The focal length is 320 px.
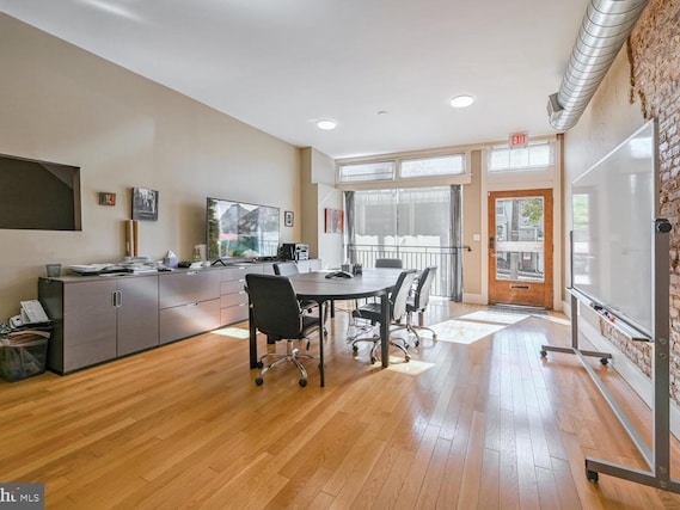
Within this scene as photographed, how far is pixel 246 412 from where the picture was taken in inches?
86.5

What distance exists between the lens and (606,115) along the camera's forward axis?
308 cm

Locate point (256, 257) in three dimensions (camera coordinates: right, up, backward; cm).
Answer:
(-131, -4, -512)

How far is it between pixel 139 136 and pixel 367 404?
3.68m

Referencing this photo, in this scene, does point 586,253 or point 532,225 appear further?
point 532,225

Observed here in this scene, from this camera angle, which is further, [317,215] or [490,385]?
[317,215]

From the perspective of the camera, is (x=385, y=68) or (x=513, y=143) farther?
(x=513, y=143)

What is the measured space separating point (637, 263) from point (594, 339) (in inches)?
96.0

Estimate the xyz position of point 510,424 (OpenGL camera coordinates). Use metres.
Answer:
(1.07, -1.07, -2.02)

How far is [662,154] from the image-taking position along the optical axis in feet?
6.86

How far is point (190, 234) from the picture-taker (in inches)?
169

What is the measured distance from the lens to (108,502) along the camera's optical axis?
145cm

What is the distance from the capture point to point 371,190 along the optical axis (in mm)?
6875

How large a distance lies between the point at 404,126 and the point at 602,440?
4.44 meters

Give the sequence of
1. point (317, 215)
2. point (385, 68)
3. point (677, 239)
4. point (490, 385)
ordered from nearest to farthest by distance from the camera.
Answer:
point (677, 239)
point (490, 385)
point (385, 68)
point (317, 215)

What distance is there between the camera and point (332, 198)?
6823mm

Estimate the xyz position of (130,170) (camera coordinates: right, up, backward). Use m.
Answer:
(-2.30, 0.93, -3.59)

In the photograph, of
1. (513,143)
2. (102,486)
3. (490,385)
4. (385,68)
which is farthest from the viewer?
(513,143)

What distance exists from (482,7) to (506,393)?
9.74ft

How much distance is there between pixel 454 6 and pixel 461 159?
385cm

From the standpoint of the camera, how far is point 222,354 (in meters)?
3.33

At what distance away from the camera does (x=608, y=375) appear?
2.76 m

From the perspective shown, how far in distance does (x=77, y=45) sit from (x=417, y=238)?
5555mm
